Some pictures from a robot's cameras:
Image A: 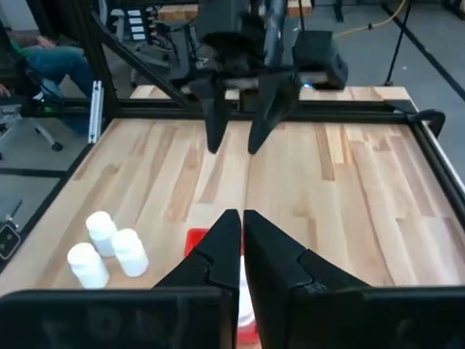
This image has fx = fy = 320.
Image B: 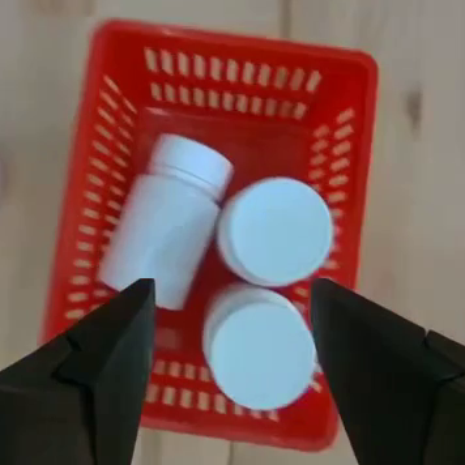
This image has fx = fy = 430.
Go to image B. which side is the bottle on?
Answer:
left
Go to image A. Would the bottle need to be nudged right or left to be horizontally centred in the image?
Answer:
right
